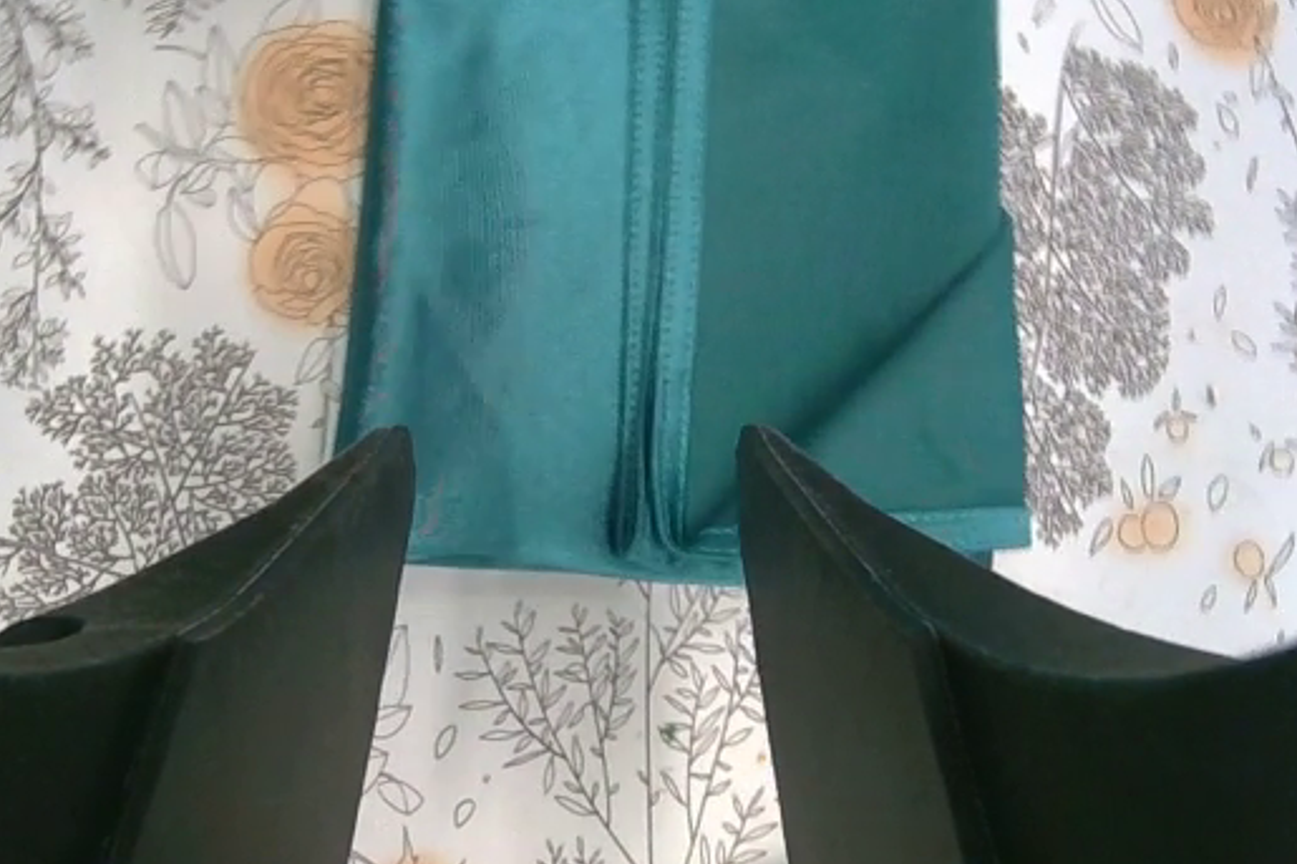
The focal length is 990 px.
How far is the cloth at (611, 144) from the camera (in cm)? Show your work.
True span: about 14.7 cm
Edge pixels: (373, 144), (996, 144)
Span in the image = 996 - 373 = 623 px
Depth = focal length * true span / span in the image = 990 * 14.7 / 623 = 23.4 cm
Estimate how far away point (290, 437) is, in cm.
22.4
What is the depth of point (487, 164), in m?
0.228
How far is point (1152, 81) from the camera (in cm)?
25.9
